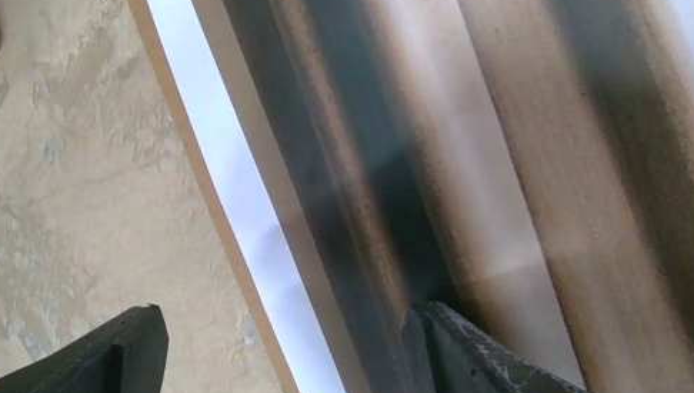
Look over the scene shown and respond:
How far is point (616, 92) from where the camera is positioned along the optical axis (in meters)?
0.124

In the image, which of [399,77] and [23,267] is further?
[23,267]

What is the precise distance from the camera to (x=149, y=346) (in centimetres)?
13.1

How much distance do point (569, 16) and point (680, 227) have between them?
0.047 m

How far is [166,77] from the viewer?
18.7cm

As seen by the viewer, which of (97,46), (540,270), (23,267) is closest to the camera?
(540,270)

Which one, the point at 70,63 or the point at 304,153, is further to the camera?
the point at 70,63

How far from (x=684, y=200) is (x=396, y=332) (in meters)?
0.076

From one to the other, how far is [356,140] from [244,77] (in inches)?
1.52

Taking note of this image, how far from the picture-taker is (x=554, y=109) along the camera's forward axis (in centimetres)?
13.0

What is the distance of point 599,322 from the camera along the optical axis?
0.443 ft

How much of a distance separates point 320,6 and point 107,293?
0.139 m

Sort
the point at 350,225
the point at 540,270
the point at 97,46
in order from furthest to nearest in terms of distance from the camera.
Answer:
the point at 97,46 → the point at 350,225 → the point at 540,270

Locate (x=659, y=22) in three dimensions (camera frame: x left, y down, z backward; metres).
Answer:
(-0.058, -0.033, -0.118)

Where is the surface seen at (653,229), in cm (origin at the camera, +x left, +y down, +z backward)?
(-6.2, 0.7, -12.6)

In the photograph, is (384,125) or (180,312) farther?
(180,312)

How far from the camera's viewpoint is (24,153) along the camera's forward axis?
235 millimetres

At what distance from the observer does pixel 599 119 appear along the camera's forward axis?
126mm

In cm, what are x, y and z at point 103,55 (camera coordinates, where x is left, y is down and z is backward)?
(8.0, -4.6, -20.0)

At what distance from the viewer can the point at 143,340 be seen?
12.8 cm

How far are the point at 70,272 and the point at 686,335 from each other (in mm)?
210

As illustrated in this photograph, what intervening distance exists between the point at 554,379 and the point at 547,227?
4.7cm

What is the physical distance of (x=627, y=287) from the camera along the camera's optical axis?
13.0 cm
